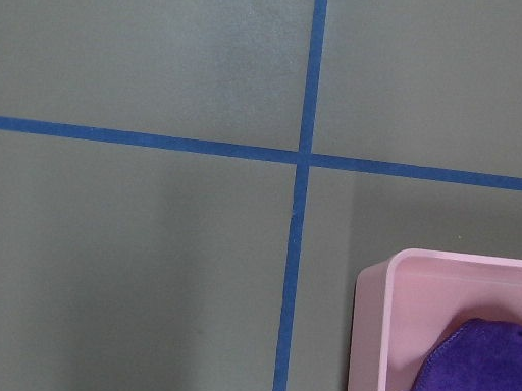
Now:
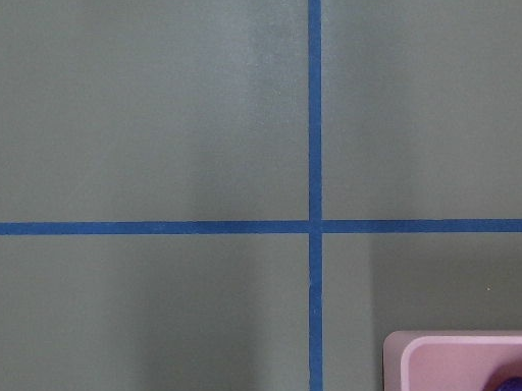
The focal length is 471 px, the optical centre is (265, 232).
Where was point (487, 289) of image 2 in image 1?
[458, 237]
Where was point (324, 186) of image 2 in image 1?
[317, 120]
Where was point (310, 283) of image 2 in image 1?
[293, 213]
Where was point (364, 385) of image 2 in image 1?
[334, 316]
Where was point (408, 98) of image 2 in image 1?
[406, 47]
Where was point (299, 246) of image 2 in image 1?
[285, 176]
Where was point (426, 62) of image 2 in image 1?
[426, 16]
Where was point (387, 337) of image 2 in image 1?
[362, 271]
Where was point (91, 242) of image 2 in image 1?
[71, 146]
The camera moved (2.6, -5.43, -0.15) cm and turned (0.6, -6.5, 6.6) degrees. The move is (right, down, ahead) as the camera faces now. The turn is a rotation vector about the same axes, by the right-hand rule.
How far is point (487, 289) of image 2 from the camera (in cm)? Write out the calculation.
In image 1: (458, 237)
Lens distortion: small
Without the rotation = (458, 237) rotated by (-0.6, 6.5, -6.6) degrees = (523, 216)
Parallax in y = 216 − 289 = -73 px
Pixels from centre = 216 − 232 = -16 px
Depth = (focal length × move down − pixels from centre × move ahead) / parallax = (471 × (-5.43) − (-16) × (-0.15)) / (-73) = (-2557.53 − 2.4) / (-73) = -2559.93 / (-73) = 35.1 cm
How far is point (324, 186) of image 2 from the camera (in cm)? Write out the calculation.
In image 1: (317, 120)
Lens distortion: small
Without the rotation = (317, 120) rotated by (-0.6, 6.5, -6.6) degrees = (358, 115)
Parallax in y = 115 − 186 = -71 px
Pixels from centre = 115 − 232 = -117 px
Depth = (focal length × move down − pixels from centre × move ahead) / parallax = (471 × (-5.43) − (-117) × (-0.15)) / (-71) = (-2557.53 − 17.55) / (-71) = -2575.08 / (-71) = 36.3 cm
